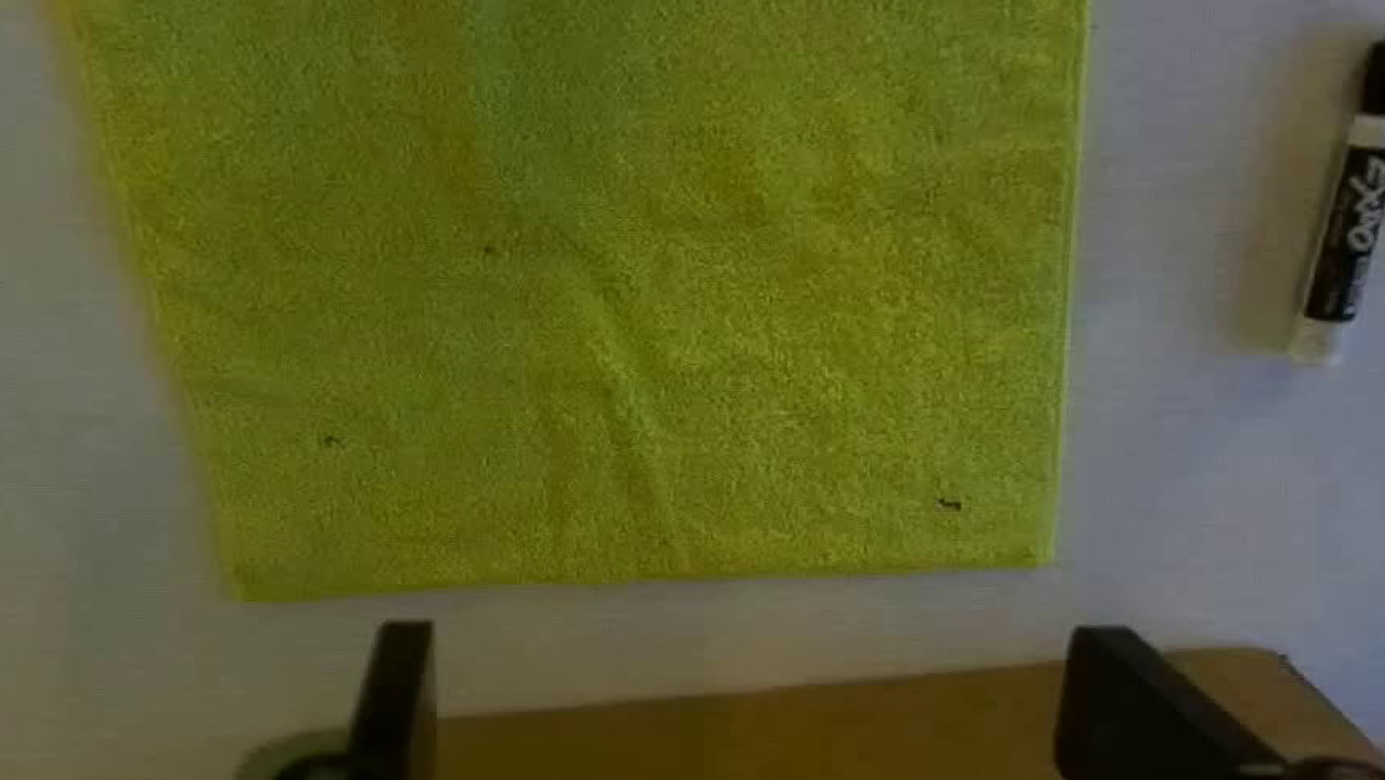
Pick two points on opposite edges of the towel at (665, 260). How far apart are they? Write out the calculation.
Physical size: about 37.1 cm
Opposite edges: (137, 260), (1070, 260)
Size in the image = 1070 - 137 = 933 px
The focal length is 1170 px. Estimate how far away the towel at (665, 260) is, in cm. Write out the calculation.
Depth = focal length * physical size / size in the image = 1170 * 37.1 / 933 = 46.5 cm
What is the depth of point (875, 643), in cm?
54.8
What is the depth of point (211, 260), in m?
0.473
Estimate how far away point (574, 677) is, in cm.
56.5
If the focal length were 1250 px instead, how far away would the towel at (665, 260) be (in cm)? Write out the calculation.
Depth = focal length * physical size / size in the image = 1250 * 37.1 / 933 = 49.7 cm
